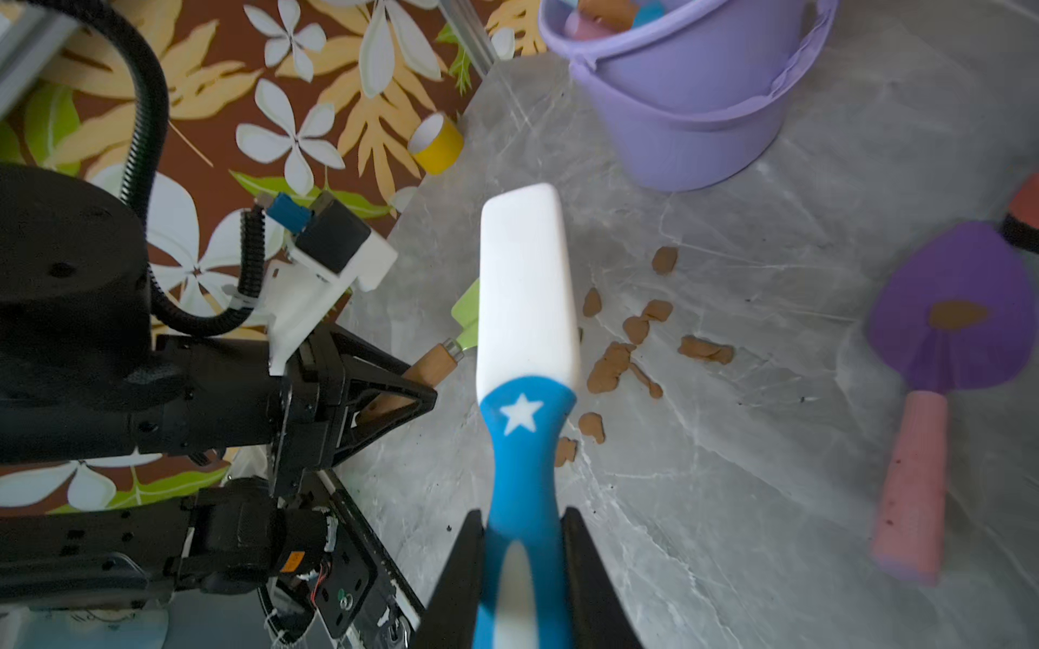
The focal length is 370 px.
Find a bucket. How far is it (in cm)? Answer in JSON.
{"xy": [709, 55], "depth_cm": 24.7}
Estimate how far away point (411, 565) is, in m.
0.374
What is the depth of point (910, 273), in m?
0.250
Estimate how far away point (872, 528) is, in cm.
22.1
